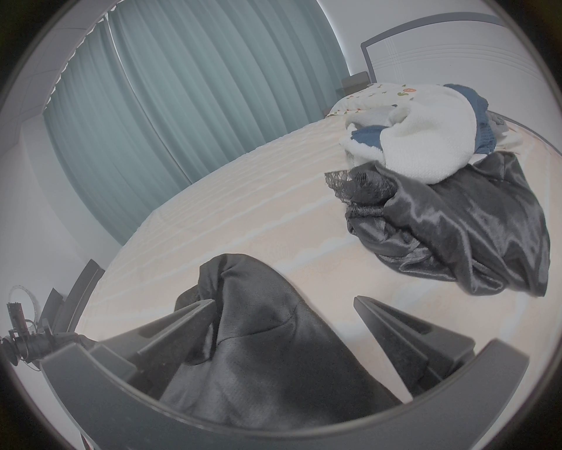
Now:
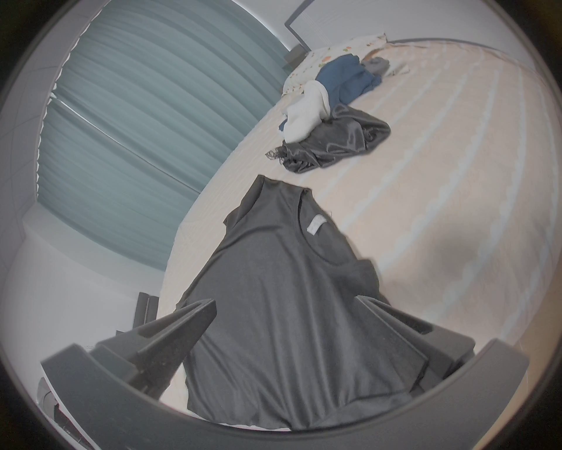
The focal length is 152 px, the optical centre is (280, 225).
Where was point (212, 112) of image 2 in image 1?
[243, 102]
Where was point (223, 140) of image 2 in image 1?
[242, 138]
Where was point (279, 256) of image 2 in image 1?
out of view
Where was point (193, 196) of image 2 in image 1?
[183, 184]
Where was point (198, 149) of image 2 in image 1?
[211, 135]
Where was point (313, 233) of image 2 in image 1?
out of view
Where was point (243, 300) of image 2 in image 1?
out of view
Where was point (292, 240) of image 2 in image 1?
out of view
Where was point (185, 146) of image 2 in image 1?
[198, 126]
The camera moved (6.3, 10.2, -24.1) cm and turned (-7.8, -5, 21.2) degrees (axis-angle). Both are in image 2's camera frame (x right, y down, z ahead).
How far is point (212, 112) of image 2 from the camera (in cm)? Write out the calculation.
Same point in image 1: (243, 102)
Lens distortion: too large to triangulate
Depth by eye ≈ 112.2 cm
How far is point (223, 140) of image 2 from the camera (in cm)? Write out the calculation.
Same point in image 1: (242, 138)
Lens distortion: too large to triangulate
Depth by eye ≈ 132.4 cm
